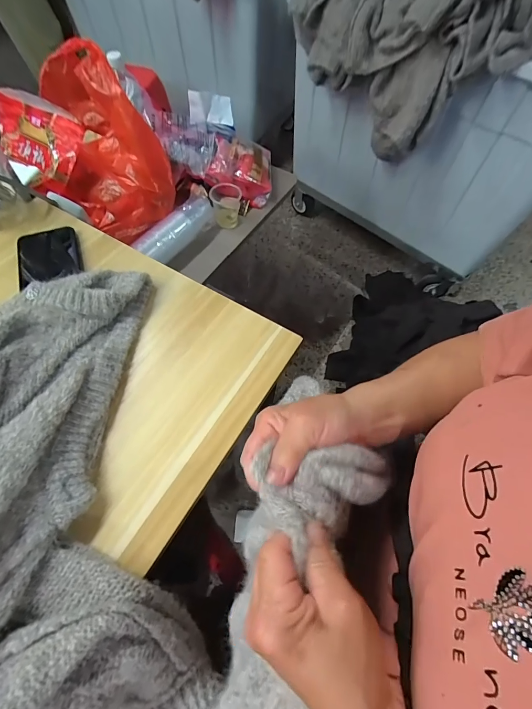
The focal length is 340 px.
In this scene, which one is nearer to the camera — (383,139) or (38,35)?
(383,139)

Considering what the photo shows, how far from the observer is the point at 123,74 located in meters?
0.719

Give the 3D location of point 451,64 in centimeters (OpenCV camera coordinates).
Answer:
(38.9, -60.9, 71.5)

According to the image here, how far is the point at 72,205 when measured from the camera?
0.563 m

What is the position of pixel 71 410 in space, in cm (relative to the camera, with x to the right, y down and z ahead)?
(-19.9, 5.8, 34.9)

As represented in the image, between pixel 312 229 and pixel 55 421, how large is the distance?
1.383m

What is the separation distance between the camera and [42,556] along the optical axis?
286 millimetres

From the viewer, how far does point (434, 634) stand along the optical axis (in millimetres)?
190

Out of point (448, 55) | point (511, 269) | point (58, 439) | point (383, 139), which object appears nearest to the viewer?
point (58, 439)

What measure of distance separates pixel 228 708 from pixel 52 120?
0.835 meters

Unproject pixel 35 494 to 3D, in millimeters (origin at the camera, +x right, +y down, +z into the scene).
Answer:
(-205, 125, 303)

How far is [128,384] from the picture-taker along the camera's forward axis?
0.398m

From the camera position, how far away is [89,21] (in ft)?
4.177

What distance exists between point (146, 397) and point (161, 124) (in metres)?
0.670

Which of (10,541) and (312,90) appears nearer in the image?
(10,541)

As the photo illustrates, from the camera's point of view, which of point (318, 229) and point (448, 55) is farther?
point (318, 229)

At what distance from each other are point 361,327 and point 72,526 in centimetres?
108.7

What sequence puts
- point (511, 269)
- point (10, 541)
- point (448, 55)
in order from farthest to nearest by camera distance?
point (511, 269)
point (448, 55)
point (10, 541)

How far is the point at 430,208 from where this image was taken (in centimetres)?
113.0

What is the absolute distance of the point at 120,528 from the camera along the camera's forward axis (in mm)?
327

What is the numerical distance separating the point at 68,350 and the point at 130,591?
0.797ft

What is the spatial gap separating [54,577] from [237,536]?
0.176m

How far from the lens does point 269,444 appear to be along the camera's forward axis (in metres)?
0.258
